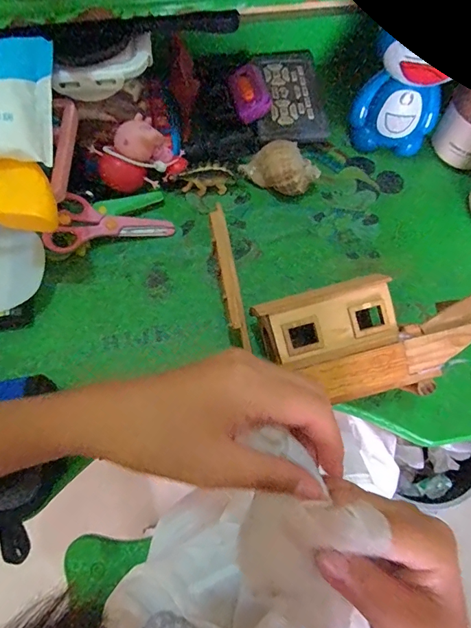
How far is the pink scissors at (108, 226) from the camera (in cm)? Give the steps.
Edges: (62, 202), (173, 234)
Physical size across the view ≈ 11.5 cm
Apparent size = √((173 - 62)² + (234 - 202)²) = 116 px
Focal length ≈ 400 px
Depth = focal length · physical size / apparent size = 400 · 11.5 / 116 = 39.7 cm
